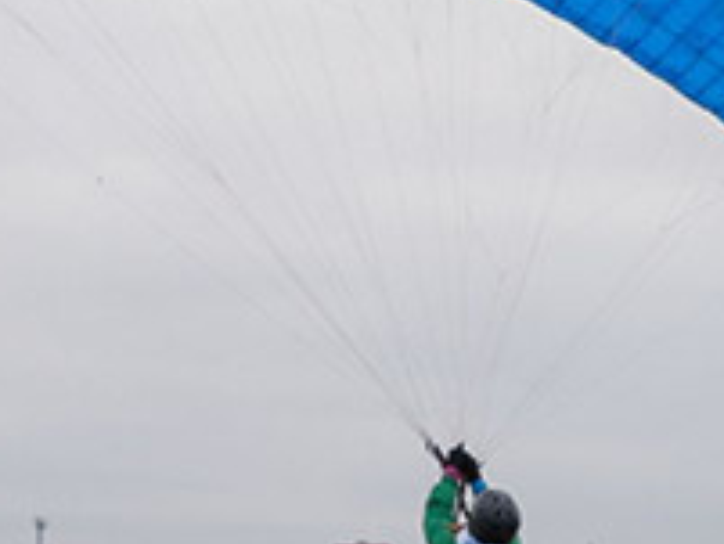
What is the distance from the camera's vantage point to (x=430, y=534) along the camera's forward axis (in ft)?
26.4

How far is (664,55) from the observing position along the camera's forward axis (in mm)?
11013

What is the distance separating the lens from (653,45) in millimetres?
10976

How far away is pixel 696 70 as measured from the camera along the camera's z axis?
11008mm
